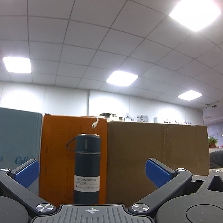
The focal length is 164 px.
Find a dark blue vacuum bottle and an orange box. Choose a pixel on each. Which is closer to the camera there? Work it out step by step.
Dark blue vacuum bottle: at (87, 173), depth: about 38.1 cm
Orange box: at (59, 158), depth: about 43.8 cm
Comparison: 38.1 < 43.8
Answer: dark blue vacuum bottle
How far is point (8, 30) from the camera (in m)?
1.972
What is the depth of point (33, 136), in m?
0.401
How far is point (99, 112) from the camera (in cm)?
414.0
